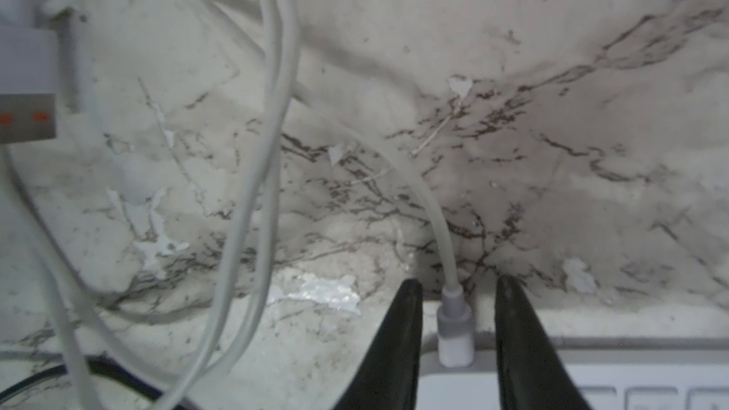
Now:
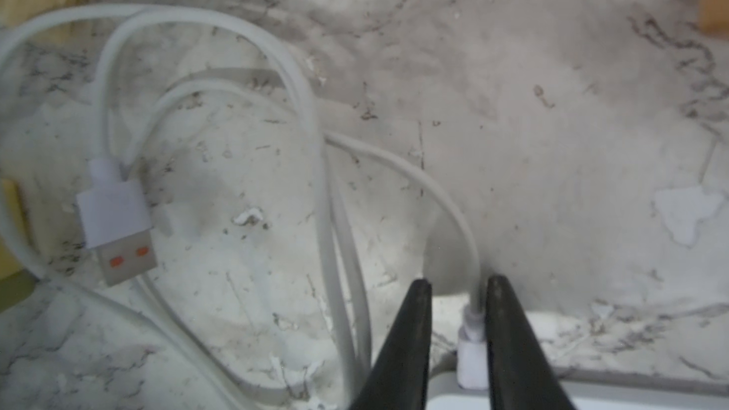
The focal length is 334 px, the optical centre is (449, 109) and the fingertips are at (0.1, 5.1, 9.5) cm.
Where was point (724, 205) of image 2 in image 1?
out of view
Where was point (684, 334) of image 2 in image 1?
[545, 105]
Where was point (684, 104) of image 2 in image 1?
out of view
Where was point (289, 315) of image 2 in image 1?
[122, 134]
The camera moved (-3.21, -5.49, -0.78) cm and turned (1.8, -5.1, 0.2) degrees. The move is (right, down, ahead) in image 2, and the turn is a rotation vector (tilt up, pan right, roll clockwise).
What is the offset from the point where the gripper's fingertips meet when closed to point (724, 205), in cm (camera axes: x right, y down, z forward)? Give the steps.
Same point in image 1: out of view, so can't triangulate
Depth ≈ 8.2 cm
Right of the camera ≈ 6.8 cm
Down from the camera ≈ 2.2 cm
Offset = (right, down, depth) − fingertips = (6.8, 2.2, 8.2) − (0.1, 5.1, 9.5) = (6.7, -2.9, -1.3) cm
Between the fingers? no
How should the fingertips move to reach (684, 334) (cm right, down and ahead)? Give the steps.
Same point in image 1: (545, 105)
Lens distortion: small
Without the rotation = (545, 105) rotated by (-1.8, 5.1, -0.2) degrees = (578, 115)
Parallax in y = 115 − 334 = -219 px
Pixels from centre = 115 − 109 = 6 px
Depth = (focal length × move down − pixels from centre × move ahead) ÷ parallax = (334 × (-5.49) − 6 × (-0.78)) ÷ (-219) = (-1833.66 − (-4.68)) ÷ (-219) = -1828.98 ÷ (-219) = 8.4 cm
Right of the camera ≈ 5.9 cm
Down from the camera ≈ 5.3 cm
Offset = (right, down, depth) − fingertips = (5.9, 5.3, 8.4) − (0.1, 5.1, 9.5) = (5.8, 0.2, -1.1) cm
Between the fingers? no
